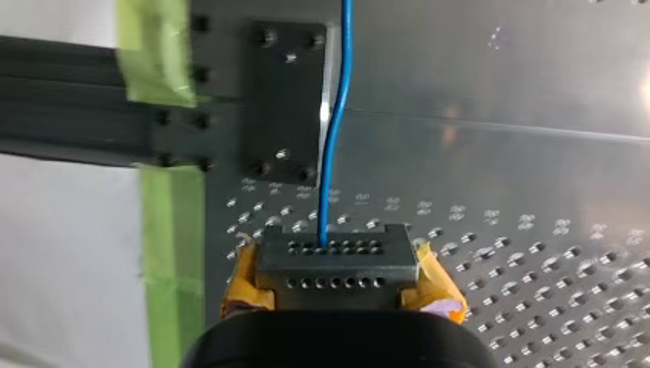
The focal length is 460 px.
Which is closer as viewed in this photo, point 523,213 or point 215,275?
point 523,213

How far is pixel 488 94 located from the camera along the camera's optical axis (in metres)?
0.263

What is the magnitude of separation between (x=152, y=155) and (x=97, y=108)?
5.5 centimetres

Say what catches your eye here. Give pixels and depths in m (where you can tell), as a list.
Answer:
- black bracket [282,92]: 0.289 m
- blue cable [334,129]

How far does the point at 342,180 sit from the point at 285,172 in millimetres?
38

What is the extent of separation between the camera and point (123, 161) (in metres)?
0.341

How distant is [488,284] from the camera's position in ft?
0.970

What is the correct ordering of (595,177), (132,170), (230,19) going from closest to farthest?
(595,177), (230,19), (132,170)

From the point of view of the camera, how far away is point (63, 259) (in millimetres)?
381

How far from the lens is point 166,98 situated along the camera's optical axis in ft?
1.022

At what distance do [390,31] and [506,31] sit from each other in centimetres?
6.3

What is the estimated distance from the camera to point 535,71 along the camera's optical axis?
25.3 centimetres

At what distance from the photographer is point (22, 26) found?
1.048 ft

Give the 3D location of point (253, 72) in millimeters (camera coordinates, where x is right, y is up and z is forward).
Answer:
(-46, 78, 291)

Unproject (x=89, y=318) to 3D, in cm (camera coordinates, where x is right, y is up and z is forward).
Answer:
(-20.1, -10.2, 39.2)

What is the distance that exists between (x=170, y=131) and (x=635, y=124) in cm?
28.3

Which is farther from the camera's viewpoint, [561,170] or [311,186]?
[311,186]

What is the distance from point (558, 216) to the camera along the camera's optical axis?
273mm
